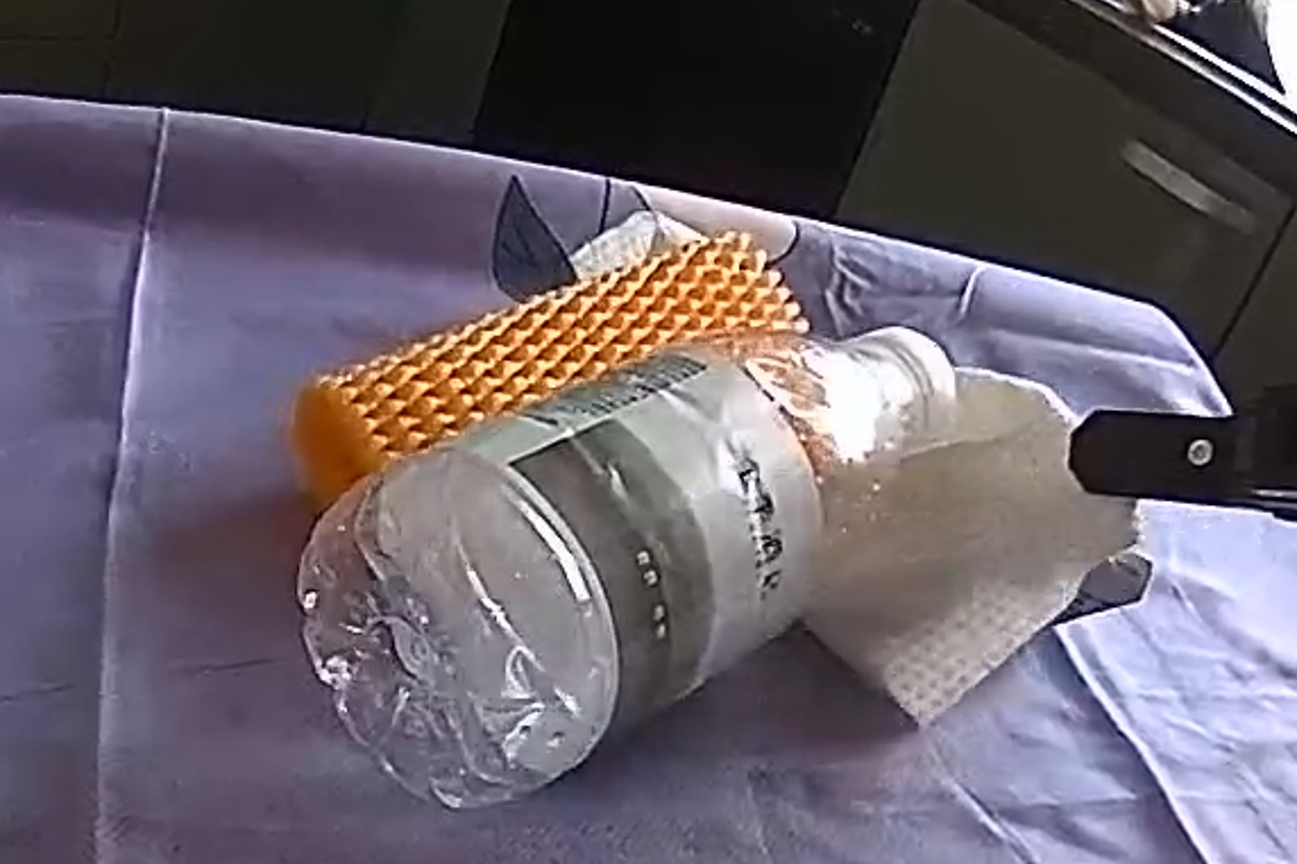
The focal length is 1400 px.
(1) Would cropping away the left half of the photo leave the orange sponge at (x=366, y=416) in it?
Solution: no
(2) If pixel rows were numbered from the bottom of the photo upward, which of the bottle at (x=543, y=579) or the orange sponge at (x=366, y=416) would sit on a lower-numbered row?
Solution: the bottle
